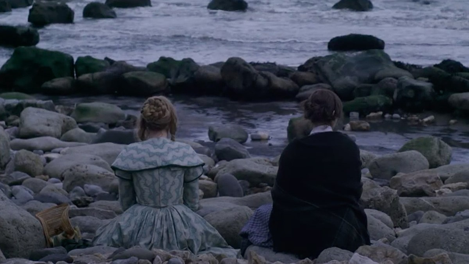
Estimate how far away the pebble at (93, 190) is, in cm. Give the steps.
Edges: (83, 188), (104, 191)
Physical size ≈ 22.0 cm
Apparent size = √((104 - 83)² + (191 - 188)²) = 21 px
Focal length ≈ 830 px
Depth = focal length × physical size / apparent size = 830 × 22.0 / 21 = 869.5 cm
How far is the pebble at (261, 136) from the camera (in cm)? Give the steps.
Edges: (250, 136), (270, 136)
Physical size ≈ 31.7 cm
Apparent size = 270 - 250 = 20 px
Depth = focal length × physical size / apparent size = 830 × 31.7 / 20 = 1315.5 cm
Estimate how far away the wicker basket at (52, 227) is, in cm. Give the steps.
Edges: (38, 212), (50, 246)
Physical size ≈ 25.4 cm
Apparent size = √((50 - 38)² + (246 - 212)²) = 36 px
Depth = focal length × physical size / apparent size = 830 × 25.4 / 36 = 585.6 cm
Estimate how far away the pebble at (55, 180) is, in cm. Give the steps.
Edges: (47, 180), (61, 180)
Physical size ≈ 15.0 cm
Apparent size = 61 - 47 = 14 px
Depth = focal length × physical size / apparent size = 830 × 15.0 / 14 = 889.3 cm
